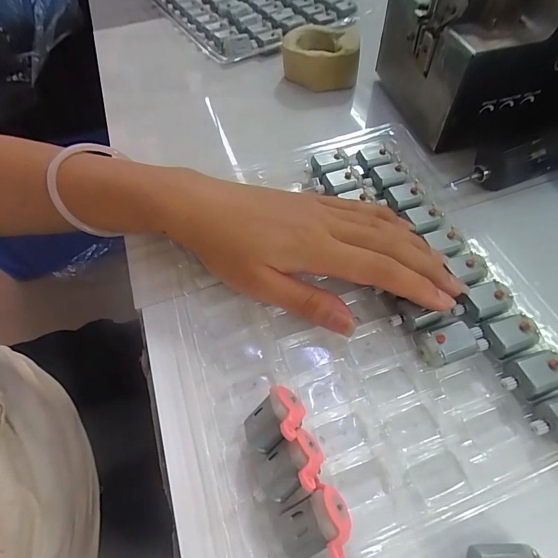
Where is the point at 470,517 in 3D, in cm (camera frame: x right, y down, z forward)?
(8.6, 10.8, 16.5)

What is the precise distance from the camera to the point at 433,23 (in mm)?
259

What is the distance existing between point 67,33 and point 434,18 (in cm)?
64.7

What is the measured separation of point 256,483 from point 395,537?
0.215ft

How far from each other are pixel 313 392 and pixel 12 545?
0.714 ft

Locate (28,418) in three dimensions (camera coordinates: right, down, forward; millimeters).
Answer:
(-211, 118, 309)

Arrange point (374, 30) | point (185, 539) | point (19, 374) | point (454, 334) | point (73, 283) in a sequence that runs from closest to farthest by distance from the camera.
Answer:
1. point (185, 539)
2. point (454, 334)
3. point (19, 374)
4. point (374, 30)
5. point (73, 283)

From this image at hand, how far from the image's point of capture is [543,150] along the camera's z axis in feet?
0.84

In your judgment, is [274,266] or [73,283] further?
[73,283]

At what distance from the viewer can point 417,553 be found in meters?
0.16

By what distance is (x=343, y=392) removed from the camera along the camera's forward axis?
0.20 metres

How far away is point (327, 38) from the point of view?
13.75 inches

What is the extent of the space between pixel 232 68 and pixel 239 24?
0.07 metres

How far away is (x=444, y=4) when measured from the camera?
250mm

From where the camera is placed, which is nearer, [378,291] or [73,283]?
[378,291]

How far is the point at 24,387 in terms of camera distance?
0.33 m

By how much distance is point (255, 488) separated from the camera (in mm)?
167

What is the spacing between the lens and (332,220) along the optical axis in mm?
208

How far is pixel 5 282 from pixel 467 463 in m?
1.36

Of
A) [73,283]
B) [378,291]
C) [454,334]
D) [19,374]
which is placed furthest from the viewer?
[73,283]

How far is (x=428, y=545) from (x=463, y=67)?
0.27m

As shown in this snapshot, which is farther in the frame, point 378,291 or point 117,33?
point 117,33

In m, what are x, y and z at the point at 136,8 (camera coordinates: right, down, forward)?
(-0.187, -0.356, 0.481)
